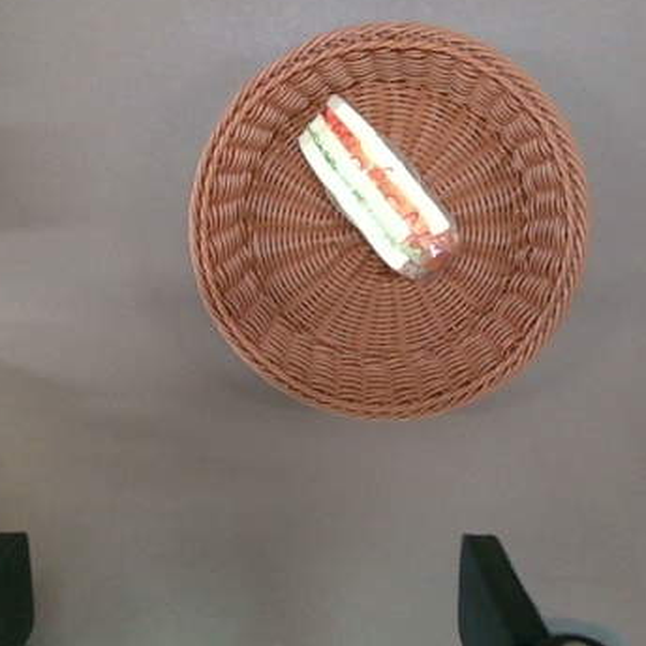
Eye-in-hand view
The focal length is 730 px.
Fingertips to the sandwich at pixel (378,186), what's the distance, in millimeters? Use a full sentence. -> Measured at the fingertips, my distance to the sandwich at pixel (378,186) is 355 millimeters.
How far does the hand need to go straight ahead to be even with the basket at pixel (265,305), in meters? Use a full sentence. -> Along the tool axis, the basket at pixel (265,305) sits beyond the tool tip by 0.437 meters.
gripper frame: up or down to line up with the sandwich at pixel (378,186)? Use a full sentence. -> To aim directly at the sandwich at pixel (378,186), the end effector must shift, in its own frame, up.
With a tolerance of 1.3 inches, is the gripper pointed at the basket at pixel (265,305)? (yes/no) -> yes
